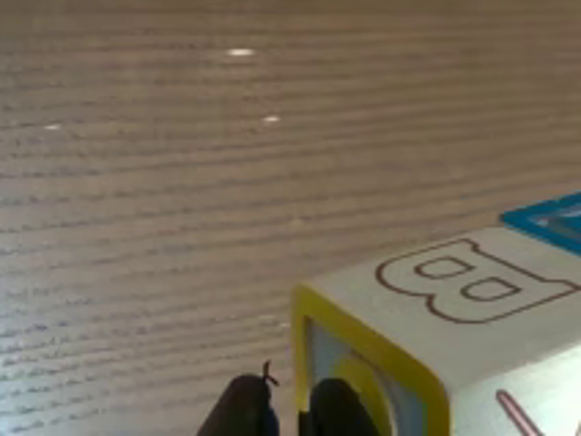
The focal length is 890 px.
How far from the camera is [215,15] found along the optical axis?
0.193 metres

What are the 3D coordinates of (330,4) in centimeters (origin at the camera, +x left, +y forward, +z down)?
(-0.9, 20.7, -5.1)

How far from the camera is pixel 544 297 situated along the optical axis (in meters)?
0.102

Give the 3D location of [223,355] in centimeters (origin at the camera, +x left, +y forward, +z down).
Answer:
(1.6, 21.9, 3.2)

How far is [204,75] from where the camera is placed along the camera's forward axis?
19.6cm

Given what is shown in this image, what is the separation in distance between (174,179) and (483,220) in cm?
9.5

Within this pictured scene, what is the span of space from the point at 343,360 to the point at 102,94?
10.5cm

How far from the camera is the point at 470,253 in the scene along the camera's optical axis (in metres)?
0.112

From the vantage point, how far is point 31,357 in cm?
19.4

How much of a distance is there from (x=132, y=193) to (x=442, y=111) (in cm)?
8.6

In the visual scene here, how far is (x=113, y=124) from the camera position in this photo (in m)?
0.189

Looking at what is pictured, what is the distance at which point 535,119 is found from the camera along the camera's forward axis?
0.818 feet

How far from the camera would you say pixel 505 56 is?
0.238 meters

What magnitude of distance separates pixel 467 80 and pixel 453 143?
0.017m

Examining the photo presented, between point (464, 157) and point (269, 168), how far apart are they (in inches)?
2.34

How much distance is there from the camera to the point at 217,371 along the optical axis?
219 millimetres

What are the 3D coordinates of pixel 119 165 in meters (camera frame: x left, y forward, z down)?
(0.037, 0.192, -0.011)
